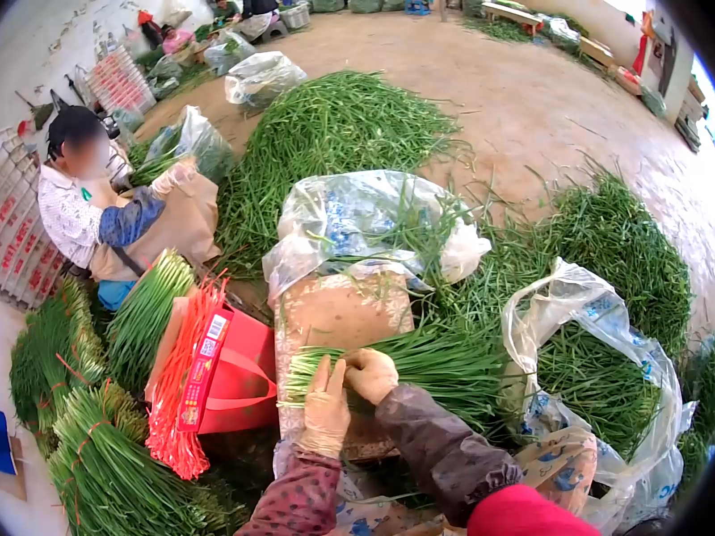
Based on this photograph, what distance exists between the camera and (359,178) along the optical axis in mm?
809

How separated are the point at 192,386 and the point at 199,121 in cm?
121.3

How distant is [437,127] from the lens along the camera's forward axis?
1213mm

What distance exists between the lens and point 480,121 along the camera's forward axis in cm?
123.0

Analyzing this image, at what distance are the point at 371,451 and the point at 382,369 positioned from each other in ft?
0.717

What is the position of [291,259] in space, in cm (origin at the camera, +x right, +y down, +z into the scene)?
(-16.3, -2.0, 66.1)

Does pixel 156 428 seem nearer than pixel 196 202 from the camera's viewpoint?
Yes

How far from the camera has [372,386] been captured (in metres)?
0.411

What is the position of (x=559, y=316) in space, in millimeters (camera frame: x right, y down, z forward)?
(458, 107, 485)

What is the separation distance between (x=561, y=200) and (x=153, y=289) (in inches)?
62.93

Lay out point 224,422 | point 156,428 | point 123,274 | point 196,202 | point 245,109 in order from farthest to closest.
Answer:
point 245,109 → point 196,202 → point 123,274 → point 224,422 → point 156,428

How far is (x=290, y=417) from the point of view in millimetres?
523

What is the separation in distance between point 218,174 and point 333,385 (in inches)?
50.99

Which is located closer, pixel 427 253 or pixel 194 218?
pixel 427 253

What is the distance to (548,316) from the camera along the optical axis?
0.503 metres

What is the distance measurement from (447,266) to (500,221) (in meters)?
0.457

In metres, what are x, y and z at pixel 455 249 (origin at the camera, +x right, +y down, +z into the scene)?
(0.252, -0.048, 0.675)

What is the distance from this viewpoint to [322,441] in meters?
0.348

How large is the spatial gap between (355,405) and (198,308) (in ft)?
1.283

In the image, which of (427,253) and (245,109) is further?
(245,109)

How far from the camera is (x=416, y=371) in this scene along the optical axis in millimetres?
480

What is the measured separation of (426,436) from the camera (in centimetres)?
32.3

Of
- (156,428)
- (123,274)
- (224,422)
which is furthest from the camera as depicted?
(123,274)
